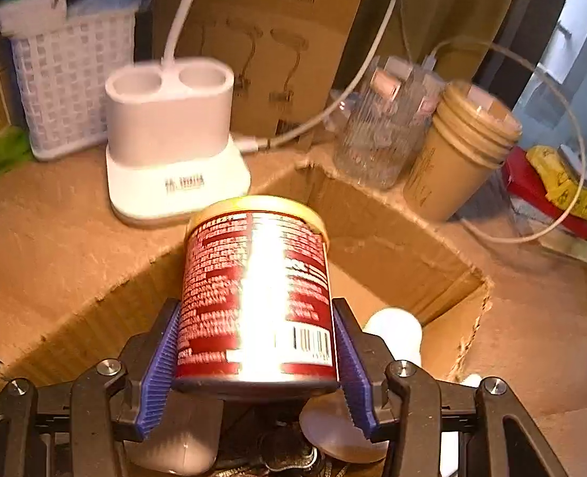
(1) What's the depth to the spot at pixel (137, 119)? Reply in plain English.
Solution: The distance between the lens and the spot at pixel (137, 119) is 18.3 cm.
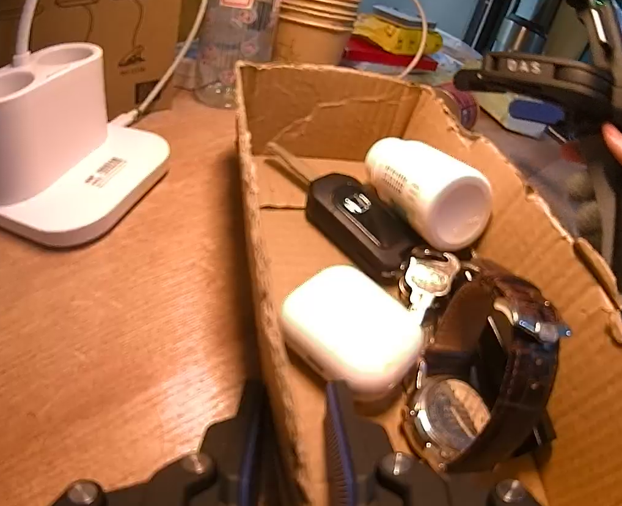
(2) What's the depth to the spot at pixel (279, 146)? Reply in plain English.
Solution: The distance between the lens and the spot at pixel (279, 146) is 23.1 cm.
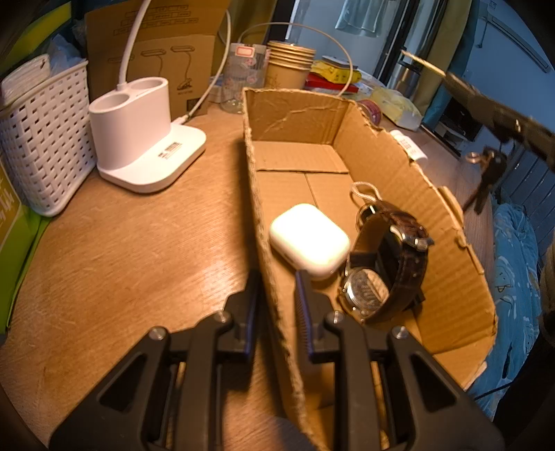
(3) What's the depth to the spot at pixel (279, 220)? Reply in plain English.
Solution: The distance between the lens and the spot at pixel (279, 220) is 14.0 cm.
